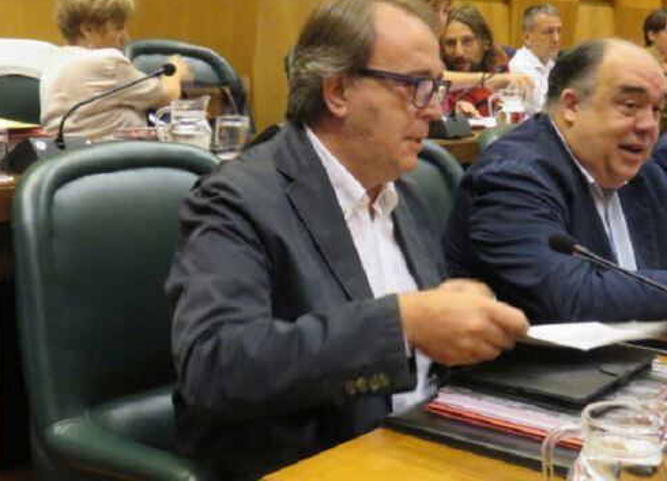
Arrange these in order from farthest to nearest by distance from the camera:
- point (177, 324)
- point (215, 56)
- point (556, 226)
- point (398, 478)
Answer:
point (215, 56) > point (556, 226) > point (177, 324) > point (398, 478)

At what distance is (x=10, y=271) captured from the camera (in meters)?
1.99

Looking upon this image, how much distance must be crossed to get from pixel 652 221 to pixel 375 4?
33.2 inches

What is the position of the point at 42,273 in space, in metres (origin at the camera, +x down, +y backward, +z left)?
(0.04, -1.48, 0.40)

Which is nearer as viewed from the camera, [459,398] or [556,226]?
[459,398]

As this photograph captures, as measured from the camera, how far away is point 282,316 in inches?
54.6

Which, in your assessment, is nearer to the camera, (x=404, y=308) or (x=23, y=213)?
(x=404, y=308)

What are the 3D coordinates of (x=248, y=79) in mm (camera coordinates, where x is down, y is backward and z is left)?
(-781, -5211, 414)

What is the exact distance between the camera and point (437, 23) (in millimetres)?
1599

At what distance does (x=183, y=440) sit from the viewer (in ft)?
4.56

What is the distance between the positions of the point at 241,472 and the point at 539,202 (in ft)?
2.46

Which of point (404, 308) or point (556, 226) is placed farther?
point (556, 226)

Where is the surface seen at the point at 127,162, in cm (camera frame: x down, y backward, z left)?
(-12, -163, 31)

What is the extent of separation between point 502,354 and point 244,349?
1.07 ft

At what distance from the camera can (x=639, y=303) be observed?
1.71 meters

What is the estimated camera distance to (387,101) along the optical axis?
4.91 feet

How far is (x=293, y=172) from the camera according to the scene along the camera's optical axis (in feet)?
4.75

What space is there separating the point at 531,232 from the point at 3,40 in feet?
8.18

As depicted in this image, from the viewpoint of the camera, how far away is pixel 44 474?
1.49 meters

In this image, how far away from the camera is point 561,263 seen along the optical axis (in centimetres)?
175

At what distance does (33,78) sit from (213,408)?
2.49m

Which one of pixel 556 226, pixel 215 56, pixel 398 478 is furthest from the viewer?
pixel 215 56

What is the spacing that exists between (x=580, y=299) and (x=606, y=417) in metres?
0.78
